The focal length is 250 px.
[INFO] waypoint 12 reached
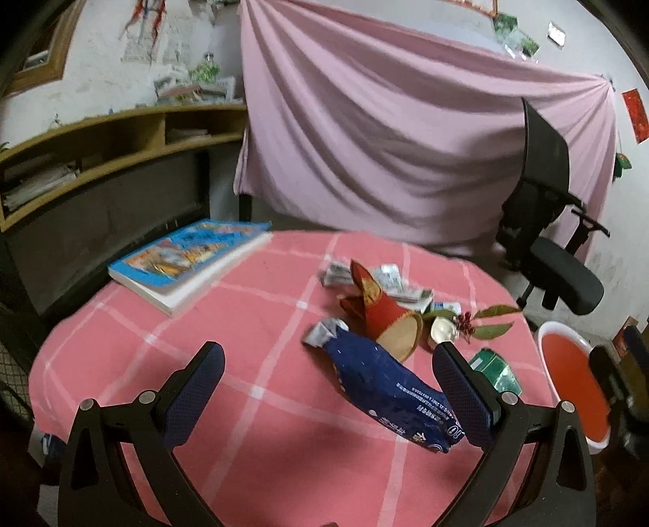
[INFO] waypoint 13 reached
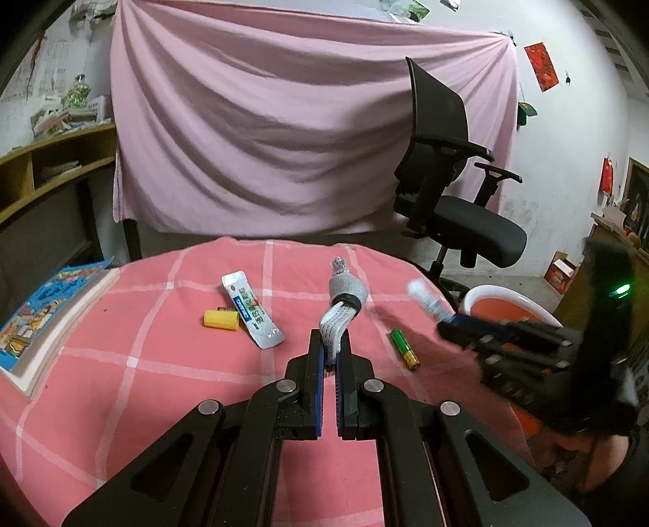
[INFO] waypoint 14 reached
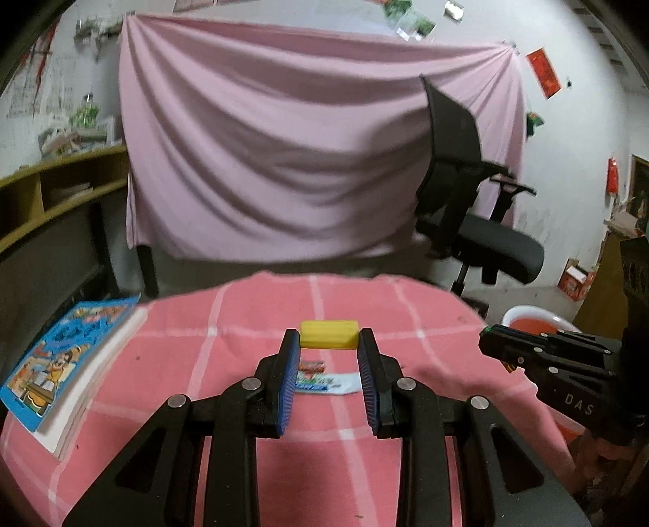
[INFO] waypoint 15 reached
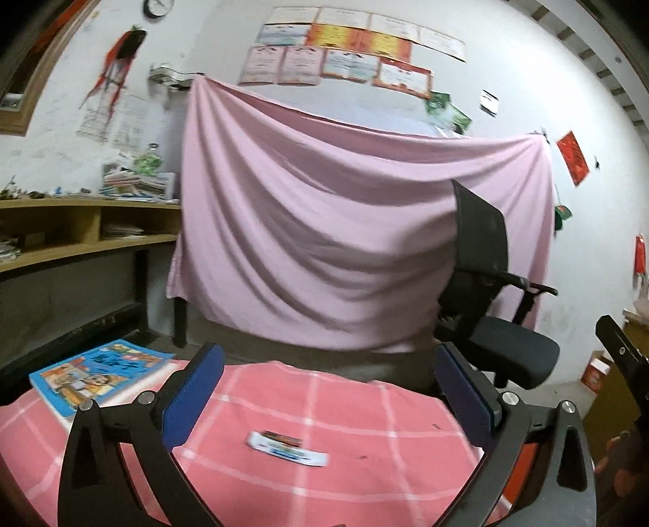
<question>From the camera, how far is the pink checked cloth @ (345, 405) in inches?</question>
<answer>11.3</answer>
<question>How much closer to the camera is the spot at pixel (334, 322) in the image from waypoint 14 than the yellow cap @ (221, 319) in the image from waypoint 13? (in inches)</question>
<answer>2.6</answer>
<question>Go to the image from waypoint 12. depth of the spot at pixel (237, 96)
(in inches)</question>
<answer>32.5</answer>
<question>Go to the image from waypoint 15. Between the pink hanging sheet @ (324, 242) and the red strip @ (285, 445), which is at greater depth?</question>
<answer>pink hanging sheet</answer>
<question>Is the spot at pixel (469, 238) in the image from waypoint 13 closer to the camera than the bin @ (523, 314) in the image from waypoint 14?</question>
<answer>Nope</answer>
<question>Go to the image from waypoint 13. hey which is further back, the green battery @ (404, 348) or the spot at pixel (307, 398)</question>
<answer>green battery @ (404, 348)</answer>
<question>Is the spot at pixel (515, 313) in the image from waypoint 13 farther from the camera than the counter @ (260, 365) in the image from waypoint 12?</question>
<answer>Yep</answer>
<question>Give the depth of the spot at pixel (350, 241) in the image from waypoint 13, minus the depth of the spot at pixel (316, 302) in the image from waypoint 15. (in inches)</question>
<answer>6.8</answer>
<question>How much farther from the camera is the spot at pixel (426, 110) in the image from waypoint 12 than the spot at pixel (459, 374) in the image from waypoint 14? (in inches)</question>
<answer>21.9</answer>
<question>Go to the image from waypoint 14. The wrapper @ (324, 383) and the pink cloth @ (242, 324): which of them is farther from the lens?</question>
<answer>pink cloth</answer>
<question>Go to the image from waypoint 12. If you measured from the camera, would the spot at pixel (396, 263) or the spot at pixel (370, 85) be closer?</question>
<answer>spot at pixel (396, 263)</answer>
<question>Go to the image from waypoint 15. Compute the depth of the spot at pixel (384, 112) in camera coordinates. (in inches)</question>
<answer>35.8</answer>
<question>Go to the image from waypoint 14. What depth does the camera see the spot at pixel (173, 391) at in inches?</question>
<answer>5.6</answer>
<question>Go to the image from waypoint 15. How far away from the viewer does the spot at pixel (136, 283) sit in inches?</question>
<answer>41.0</answer>
